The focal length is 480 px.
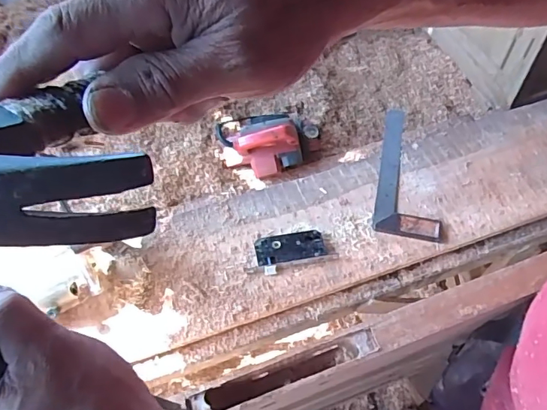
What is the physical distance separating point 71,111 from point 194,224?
74.3 centimetres

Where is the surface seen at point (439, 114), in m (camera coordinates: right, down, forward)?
(0.538, -0.293, 1.552)

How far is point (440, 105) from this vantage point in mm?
1535

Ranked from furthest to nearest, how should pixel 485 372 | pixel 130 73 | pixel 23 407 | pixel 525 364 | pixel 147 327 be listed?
pixel 147 327 → pixel 485 372 → pixel 525 364 → pixel 23 407 → pixel 130 73

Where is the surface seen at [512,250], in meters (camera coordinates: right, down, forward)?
(0.452, 0.086, 0.906)

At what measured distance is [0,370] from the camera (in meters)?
0.22

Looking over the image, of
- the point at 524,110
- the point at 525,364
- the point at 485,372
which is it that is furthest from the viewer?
the point at 524,110

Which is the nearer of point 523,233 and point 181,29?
point 181,29

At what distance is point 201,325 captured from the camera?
80.1cm

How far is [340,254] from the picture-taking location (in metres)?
0.86

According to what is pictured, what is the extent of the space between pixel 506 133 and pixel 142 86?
99.6 centimetres

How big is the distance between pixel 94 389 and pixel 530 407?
285 millimetres

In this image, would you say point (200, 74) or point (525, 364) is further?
point (525, 364)

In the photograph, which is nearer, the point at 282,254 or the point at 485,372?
the point at 485,372

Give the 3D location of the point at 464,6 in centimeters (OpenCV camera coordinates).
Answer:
(10.2, -10.6, 25.7)

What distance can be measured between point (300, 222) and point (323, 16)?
0.70m

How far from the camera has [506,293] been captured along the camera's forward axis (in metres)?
0.42

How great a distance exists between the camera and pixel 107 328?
0.80m

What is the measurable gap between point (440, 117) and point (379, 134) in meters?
0.23

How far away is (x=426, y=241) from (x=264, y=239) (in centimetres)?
29.3

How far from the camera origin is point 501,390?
44.8 centimetres

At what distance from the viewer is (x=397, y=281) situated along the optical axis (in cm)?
86.3

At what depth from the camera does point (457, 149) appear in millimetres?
986
